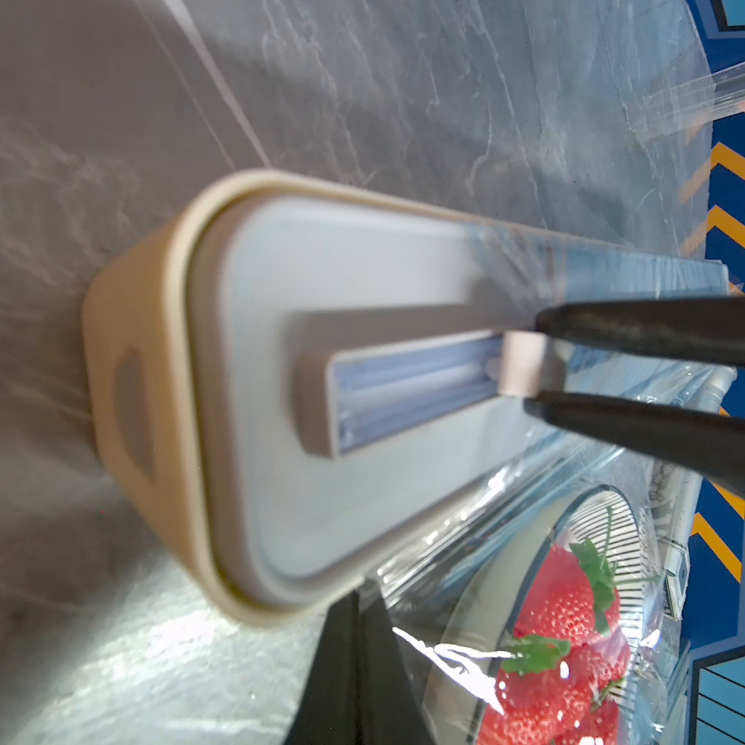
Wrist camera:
Query: I want to point straight at the cream dispenser box located at (293,270). In my camera view, up or down?
Result: Needs to go up.
Query: Is the cream dispenser box located at (293,270) left or right of the gripper, and by how much?
Result: It comes to 0.009 m to the left.
Query: please estimate depth for the cream dispenser box located at (293,270)
Result: About 0.056 m from the camera.
